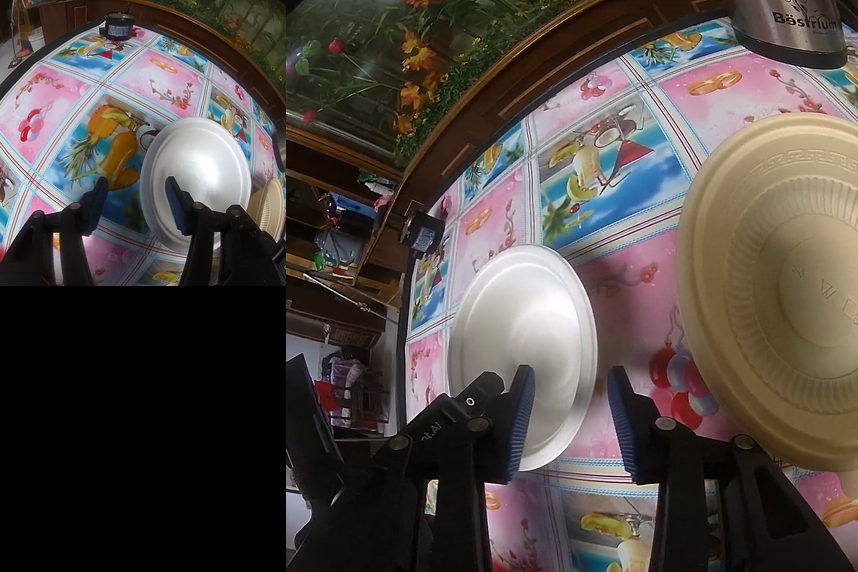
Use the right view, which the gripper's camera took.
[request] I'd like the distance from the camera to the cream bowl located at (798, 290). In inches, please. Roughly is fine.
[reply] 4 inches
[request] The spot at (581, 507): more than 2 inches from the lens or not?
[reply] yes
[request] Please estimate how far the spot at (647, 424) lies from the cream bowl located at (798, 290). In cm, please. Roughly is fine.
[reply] 10 centimetres
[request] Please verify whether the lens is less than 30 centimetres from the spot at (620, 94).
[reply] yes
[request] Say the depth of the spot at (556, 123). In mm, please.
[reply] 267 millimetres
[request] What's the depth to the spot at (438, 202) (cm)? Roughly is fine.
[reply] 42 centimetres
